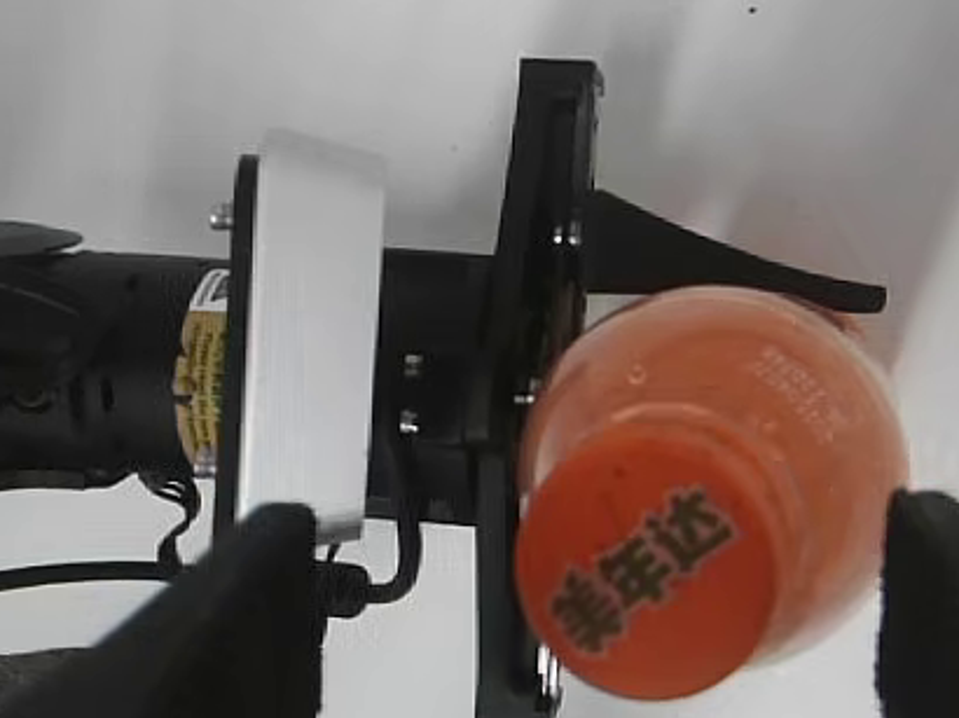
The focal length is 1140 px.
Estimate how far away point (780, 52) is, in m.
0.35
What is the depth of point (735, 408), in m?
0.15
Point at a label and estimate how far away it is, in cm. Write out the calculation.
Pixel: (199, 363)
Edges: (193, 464), (204, 275)
Apparent size = √((204 − 193)² + (464 − 275)²) = 189 px
Real size ≈ 4.5 cm
Depth = focal length × real size / apparent size = 1140 × 4.5 / 189 = 27.1 cm
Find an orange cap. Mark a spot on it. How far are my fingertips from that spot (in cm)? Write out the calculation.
Where the fingertips would meet: pixel (603, 582), depth ≈ 12.1 cm
Orange cap: pixel (646, 574), depth ≈ 12.0 cm
Ahead = object depth − fingertip depth = 12.0 − 12.1 = -0.1 cm
Right of the fingertips ≈ 0.5 cm
Down from the fingertips ≈ -0.1 cm
Total distance = √(ahead² + right² + down²) = √((-0.1)² + 0.5² + (-0.1)²) = 0.5 cm
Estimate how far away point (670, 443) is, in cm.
12.3
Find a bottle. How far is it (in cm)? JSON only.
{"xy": [714, 466], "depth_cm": 12.2}
